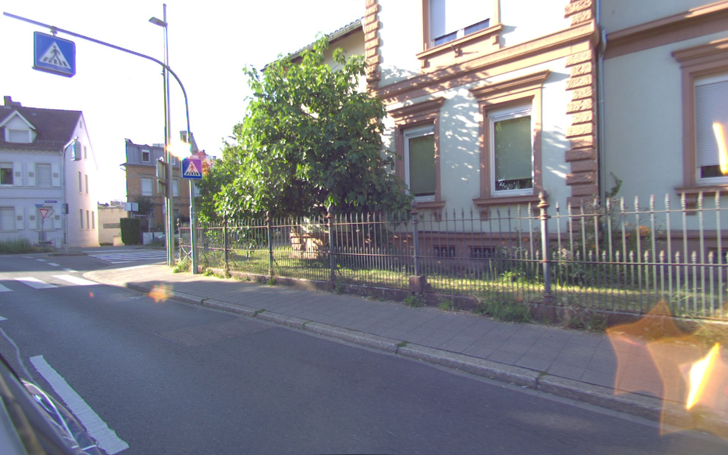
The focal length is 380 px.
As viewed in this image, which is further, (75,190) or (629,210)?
(75,190)

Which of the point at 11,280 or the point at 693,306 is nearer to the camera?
the point at 693,306

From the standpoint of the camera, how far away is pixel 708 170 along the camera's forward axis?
7.11 meters

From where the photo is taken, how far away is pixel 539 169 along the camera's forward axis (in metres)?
8.01

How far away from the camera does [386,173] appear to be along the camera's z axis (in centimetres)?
986

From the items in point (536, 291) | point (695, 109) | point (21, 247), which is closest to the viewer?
point (536, 291)

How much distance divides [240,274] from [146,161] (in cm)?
3679

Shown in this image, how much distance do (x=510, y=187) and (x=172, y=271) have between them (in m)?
10.8

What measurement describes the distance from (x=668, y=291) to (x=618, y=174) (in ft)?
9.34

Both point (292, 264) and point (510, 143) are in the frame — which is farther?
point (292, 264)

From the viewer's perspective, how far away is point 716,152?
698 cm

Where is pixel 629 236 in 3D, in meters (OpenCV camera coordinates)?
(5.01, 0.18, 7.00)

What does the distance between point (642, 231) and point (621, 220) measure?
705mm

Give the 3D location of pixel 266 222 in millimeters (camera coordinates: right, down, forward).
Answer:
(-2646, -100, 10903)

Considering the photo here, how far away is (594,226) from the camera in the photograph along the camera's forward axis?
23.3 feet

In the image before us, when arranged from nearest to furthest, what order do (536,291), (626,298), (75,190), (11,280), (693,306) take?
(693,306)
(626,298)
(536,291)
(11,280)
(75,190)

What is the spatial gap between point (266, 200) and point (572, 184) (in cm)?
682

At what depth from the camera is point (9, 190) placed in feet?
103

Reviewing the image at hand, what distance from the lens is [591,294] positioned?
18.3 feet

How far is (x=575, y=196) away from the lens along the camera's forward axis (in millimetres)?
7582

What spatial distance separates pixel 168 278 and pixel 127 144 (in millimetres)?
34117

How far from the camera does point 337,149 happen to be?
7750 millimetres

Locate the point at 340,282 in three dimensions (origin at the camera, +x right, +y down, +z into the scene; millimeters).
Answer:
(-354, 1083, 7524)
